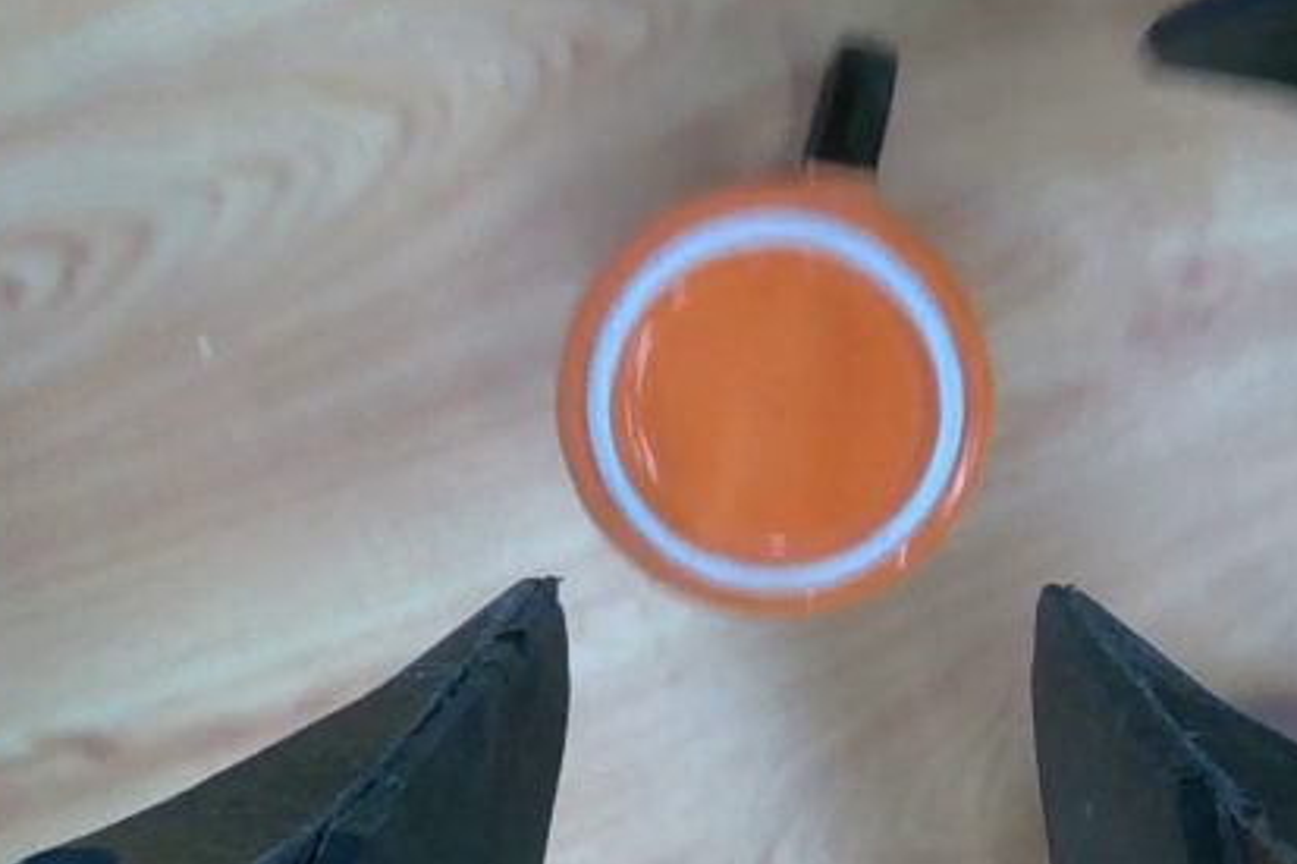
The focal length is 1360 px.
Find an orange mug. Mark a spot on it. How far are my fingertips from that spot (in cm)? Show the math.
Where the fingertips would meet: at (796, 609), depth ≈ 14.9 cm
Orange mug: at (770, 391), depth ≈ 25.4 cm
Ahead = object depth − fingertip depth = 25.4 − 14.9 = 10.5 cm
Right of the fingertips ≈ -0.6 cm
Down from the fingertips ≈ -2.8 cm
Total distance = √(ahead² + right² + down²) = √(10.5² + (-0.6)² + (-2.8)²) = 10.9 cm
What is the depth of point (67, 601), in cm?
33.6
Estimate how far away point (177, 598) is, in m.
0.337
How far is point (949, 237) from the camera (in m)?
0.334
